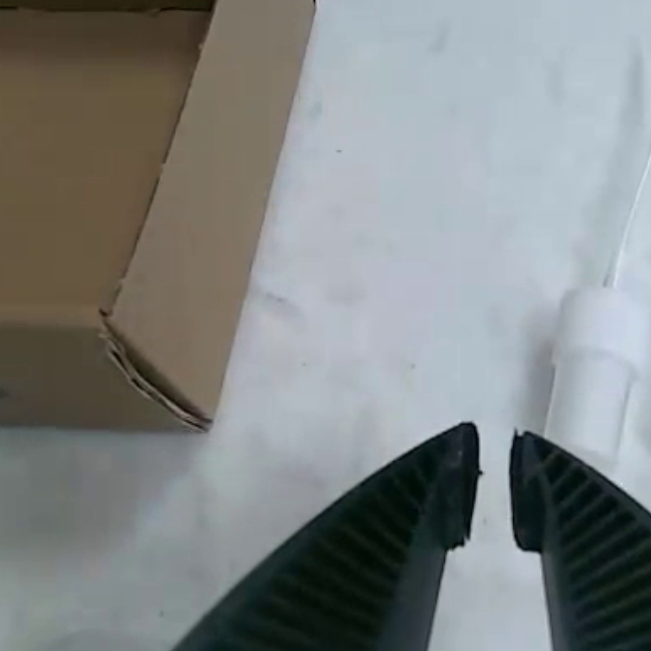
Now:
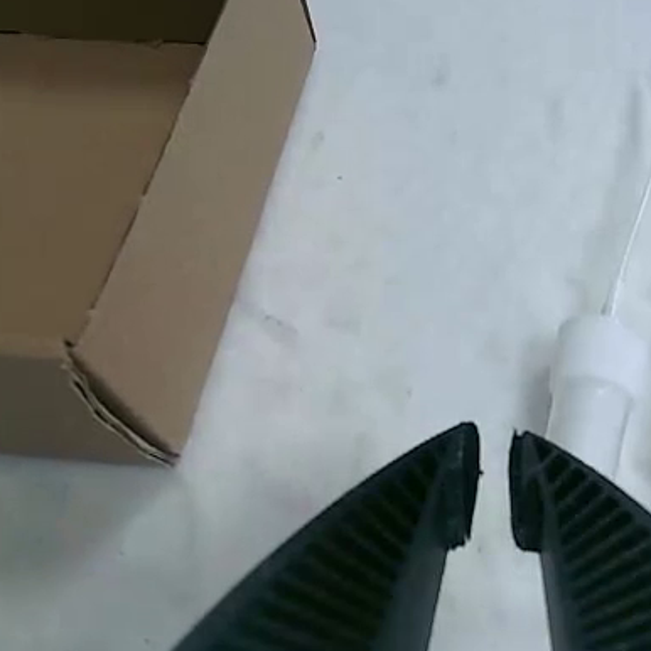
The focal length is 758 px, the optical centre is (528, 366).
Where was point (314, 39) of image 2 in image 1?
[315, 3]
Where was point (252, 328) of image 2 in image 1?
[258, 304]
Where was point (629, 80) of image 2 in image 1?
[631, 45]
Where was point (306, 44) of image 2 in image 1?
[307, 9]
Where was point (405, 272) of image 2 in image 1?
[407, 246]
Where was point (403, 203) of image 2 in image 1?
[404, 176]
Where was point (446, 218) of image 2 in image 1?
[447, 191]
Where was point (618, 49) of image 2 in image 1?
[619, 14]
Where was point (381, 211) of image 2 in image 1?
[383, 185]
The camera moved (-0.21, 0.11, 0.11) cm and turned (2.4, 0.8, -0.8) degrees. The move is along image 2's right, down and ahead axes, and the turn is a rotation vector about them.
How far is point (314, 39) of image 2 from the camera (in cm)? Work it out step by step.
In image 1: (315, 3)
Lens distortion: small
Corrected for the turn = (315, 3) rotated by (-2.4, -0.8, 0.8) degrees = (312, 37)
Disparity in x = 312 - 314 = -2 px, too small to triangulate
Depth ~ 26.6 cm
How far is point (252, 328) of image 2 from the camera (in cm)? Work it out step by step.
In image 1: (258, 304)
Lens distortion: small
Corrected for the turn = (258, 304) rotated by (-2.4, -0.8, 0.8) degrees = (247, 332)
Disparity in x = 247 - 252 = -5 px, too small to triangulate
Depth ~ 20.9 cm
